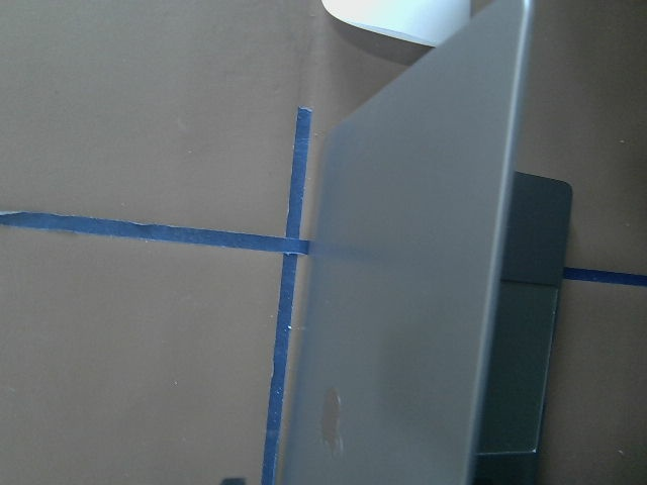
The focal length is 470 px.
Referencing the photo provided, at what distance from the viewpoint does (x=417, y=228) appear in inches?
6.25

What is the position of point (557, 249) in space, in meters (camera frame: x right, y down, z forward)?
(0.185, 0.003, 0.372)

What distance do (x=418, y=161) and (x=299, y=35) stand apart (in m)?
0.186

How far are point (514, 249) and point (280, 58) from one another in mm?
219

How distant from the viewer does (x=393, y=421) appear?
0.157 metres

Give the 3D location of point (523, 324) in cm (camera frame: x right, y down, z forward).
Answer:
(15.5, 6.2, 36.5)

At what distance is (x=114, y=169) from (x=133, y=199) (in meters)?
0.020

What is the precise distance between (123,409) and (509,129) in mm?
271

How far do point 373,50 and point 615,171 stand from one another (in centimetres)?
23.6

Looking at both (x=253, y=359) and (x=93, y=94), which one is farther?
(x=253, y=359)

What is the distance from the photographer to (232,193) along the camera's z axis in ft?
0.981

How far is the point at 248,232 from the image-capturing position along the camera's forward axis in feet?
0.996

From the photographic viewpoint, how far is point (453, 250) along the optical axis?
13.4 centimetres

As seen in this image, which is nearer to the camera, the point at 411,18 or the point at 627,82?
the point at 411,18

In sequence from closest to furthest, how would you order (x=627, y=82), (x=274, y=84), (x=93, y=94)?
(x=93, y=94), (x=274, y=84), (x=627, y=82)

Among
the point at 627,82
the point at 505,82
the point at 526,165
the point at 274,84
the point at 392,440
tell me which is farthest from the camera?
the point at 627,82

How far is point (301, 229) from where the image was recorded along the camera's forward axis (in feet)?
1.030

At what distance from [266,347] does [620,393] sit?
0.322 meters

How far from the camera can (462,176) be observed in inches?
5.27

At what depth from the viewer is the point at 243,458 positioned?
1.017ft

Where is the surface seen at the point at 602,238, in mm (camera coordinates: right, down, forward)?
(234, -5, 395)

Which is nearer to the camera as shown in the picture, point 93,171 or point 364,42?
point 93,171

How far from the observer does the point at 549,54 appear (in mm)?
371
